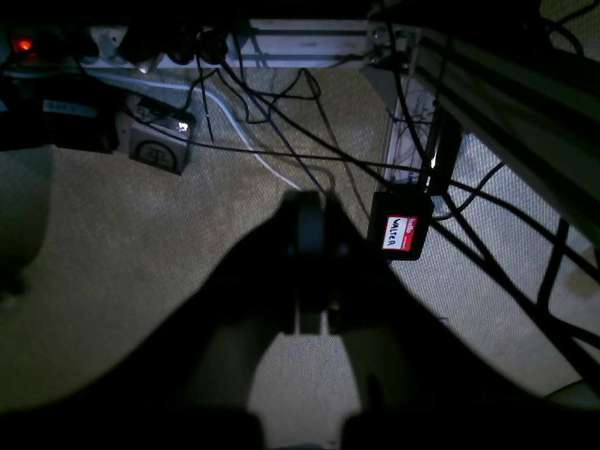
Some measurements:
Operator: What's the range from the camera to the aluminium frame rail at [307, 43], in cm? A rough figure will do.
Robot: 47 cm, roughly.
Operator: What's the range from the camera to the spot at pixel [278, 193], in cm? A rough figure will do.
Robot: 67 cm, roughly.
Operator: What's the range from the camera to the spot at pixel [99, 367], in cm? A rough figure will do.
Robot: 102 cm, roughly.
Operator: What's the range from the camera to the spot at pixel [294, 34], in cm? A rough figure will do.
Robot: 46 cm, roughly.
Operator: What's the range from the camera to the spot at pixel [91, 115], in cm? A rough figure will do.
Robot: 57 cm, roughly.
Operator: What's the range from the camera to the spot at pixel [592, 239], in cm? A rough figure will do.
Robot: 16 cm, roughly.
